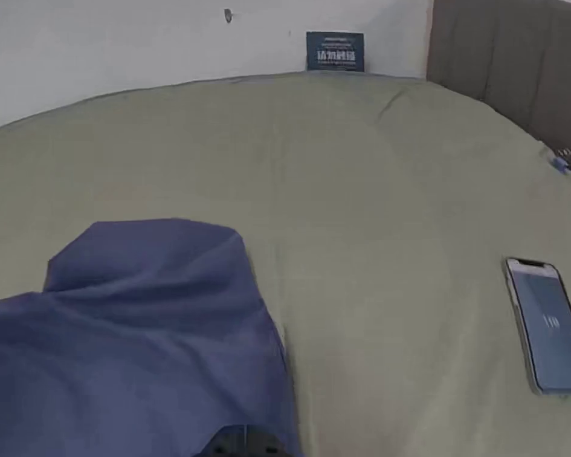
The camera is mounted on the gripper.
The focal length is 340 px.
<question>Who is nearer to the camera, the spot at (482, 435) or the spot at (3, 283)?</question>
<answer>The spot at (482, 435).</answer>
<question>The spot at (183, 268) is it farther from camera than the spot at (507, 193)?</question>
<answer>No.</answer>
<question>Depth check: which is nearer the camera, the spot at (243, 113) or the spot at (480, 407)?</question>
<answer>The spot at (480, 407).</answer>
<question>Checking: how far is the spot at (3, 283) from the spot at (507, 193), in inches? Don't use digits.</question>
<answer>Twenty-four inches.</answer>
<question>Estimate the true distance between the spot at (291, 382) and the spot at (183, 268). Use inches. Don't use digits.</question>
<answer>Five inches.</answer>
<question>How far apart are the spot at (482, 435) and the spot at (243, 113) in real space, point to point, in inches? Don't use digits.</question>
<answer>Twenty-four inches.</answer>
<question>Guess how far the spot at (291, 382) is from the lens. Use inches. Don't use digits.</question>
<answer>Nine inches.</answer>
